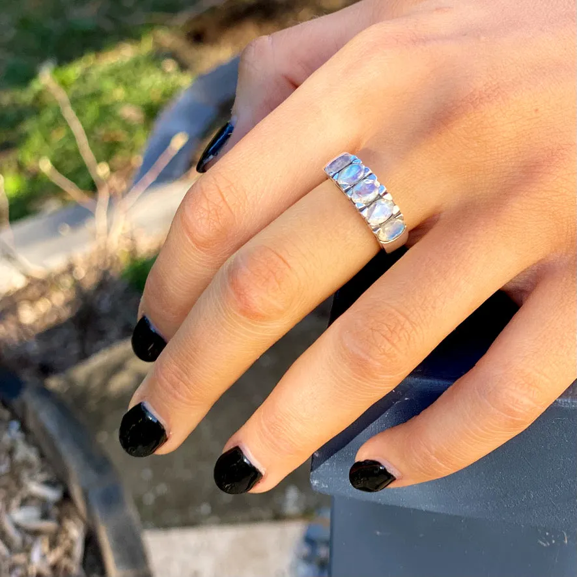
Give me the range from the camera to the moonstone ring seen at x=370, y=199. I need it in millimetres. I'd say 156 millimetres.
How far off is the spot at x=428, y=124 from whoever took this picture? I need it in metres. Close to 0.161 metres.
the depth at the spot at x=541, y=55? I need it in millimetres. It's about 164 millimetres away.
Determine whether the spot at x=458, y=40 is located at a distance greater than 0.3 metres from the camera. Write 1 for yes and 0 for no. 0
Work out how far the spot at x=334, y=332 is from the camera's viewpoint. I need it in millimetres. The depth is 154 millimetres.
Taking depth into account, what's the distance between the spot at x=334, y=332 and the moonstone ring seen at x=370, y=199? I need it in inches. roughly 0.9 inches
